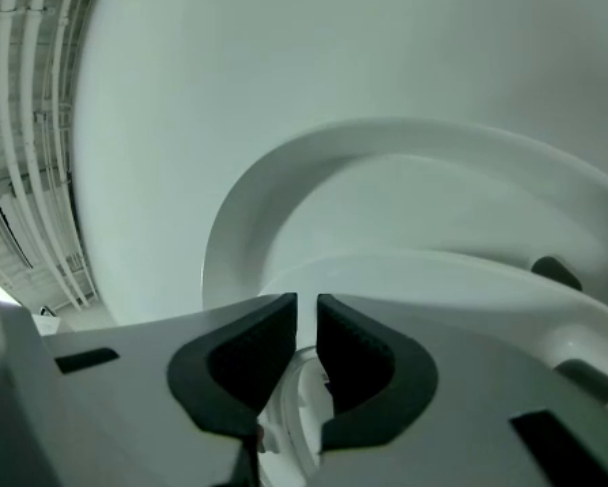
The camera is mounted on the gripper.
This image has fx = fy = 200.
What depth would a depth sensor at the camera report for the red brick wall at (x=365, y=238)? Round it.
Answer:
Not found
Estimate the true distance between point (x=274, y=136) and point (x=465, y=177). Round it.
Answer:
About 6 inches
